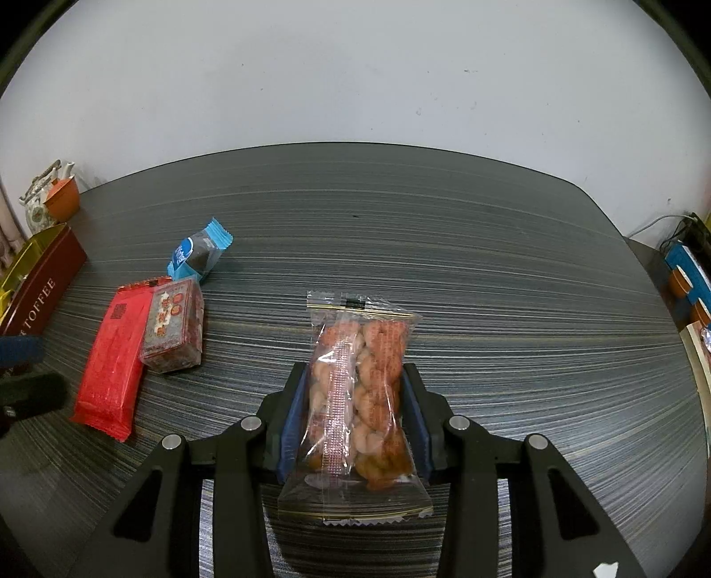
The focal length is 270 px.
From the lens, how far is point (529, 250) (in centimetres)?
21.7

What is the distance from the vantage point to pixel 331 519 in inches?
3.04

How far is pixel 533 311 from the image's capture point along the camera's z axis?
0.568 feet

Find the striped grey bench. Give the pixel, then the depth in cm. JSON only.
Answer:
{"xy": [511, 289], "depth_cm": 18.5}

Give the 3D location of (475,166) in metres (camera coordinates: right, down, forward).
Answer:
(0.176, -0.196, 0.332)

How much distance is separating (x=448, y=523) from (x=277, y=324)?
0.142 m

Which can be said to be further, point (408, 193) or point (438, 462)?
point (408, 193)

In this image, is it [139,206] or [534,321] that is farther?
[139,206]

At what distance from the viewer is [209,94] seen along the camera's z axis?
0.280m

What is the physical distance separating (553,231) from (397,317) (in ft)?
0.841

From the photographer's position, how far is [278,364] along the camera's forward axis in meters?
0.147

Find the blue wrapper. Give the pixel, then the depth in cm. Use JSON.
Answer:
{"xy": [196, 256], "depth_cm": 16.9}

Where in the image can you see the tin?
[42,291]

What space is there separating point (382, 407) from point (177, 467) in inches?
2.92

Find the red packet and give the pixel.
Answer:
(113, 356)

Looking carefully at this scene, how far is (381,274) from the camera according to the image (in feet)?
0.627

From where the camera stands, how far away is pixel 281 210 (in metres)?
0.242

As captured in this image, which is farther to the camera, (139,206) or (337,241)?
(139,206)

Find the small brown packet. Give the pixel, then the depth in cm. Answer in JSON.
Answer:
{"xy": [173, 327], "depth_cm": 13.4}

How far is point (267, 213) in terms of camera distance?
240 mm

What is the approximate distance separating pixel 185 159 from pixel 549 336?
552 mm

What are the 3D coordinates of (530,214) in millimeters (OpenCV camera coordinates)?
(208, -104, 261)
